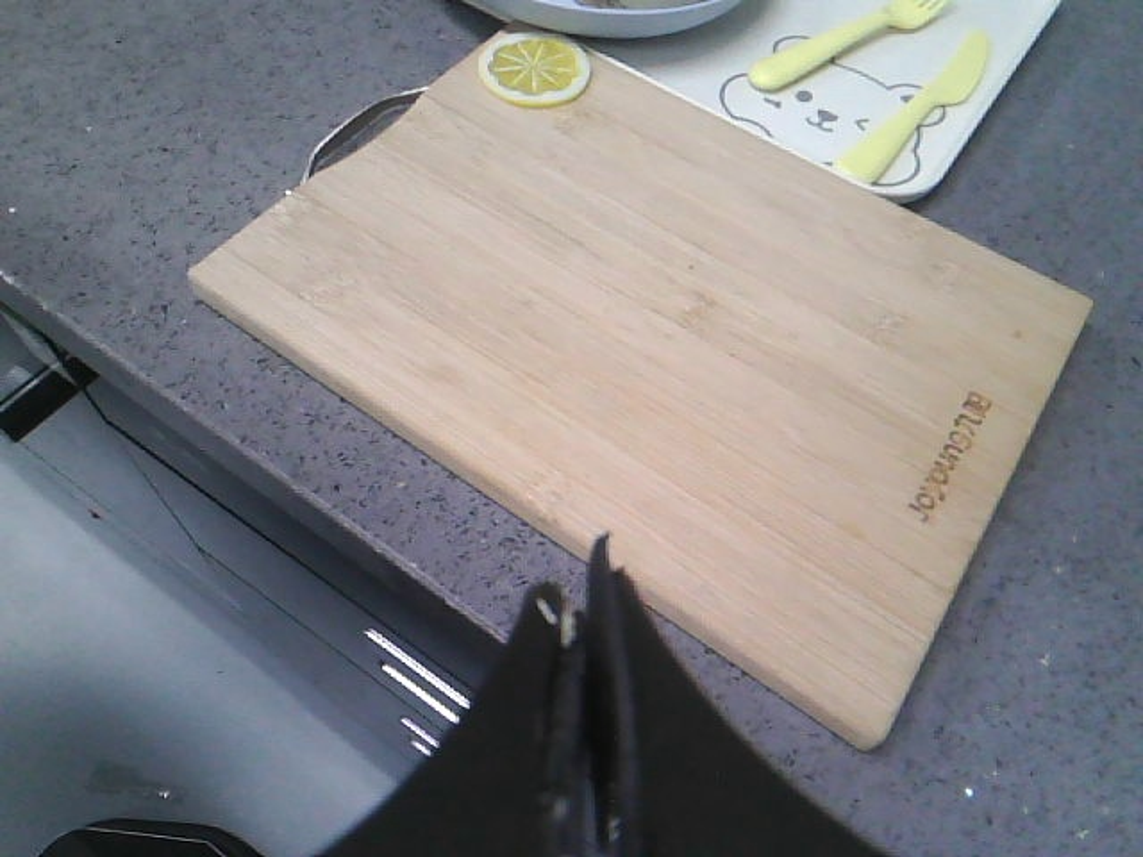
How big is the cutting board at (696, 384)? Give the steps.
True size ≈ 32.5 cm
Edge pixels: (302, 187), (982, 527)
Apparent size = √((982 - 302)² + (527 - 187)²) = 760 px
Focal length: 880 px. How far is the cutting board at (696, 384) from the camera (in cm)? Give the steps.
Distance from the camera = focal length × true size / apparent size = 880 × 32.5 / 760 = 37.6 cm
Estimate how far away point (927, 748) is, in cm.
30.9
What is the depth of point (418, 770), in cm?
7.3
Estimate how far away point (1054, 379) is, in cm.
37.8
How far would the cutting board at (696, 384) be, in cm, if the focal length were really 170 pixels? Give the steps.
Distance from the camera = focal length × true size / apparent size = 170 × 32.5 / 760 = 7.3 cm
